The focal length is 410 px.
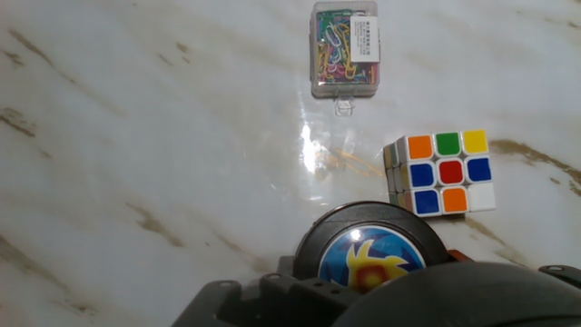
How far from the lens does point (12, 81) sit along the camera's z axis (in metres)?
0.333

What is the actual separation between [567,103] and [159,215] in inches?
13.29

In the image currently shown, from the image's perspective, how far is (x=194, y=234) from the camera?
32.1 centimetres

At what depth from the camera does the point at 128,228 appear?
1.053 ft

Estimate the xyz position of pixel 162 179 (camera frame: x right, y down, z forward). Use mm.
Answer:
(-105, 11, 325)

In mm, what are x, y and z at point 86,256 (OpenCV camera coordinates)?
(-162, 71, 319)

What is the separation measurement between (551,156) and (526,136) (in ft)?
0.082

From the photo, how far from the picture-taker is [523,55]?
335 millimetres

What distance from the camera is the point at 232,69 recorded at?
1.097ft

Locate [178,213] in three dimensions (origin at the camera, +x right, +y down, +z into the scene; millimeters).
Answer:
(-92, 37, 322)

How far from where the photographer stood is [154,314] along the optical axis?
1.033 feet

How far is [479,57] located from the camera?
335mm

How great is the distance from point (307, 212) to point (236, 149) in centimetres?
7.5

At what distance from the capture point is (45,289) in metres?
0.316

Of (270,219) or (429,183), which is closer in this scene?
(429,183)

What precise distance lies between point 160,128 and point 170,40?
0.240 feet

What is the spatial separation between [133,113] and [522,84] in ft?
1.028

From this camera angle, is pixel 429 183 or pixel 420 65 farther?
pixel 420 65

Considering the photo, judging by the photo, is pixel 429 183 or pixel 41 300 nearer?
pixel 429 183

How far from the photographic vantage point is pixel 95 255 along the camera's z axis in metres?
0.319

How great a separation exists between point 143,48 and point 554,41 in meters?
0.335
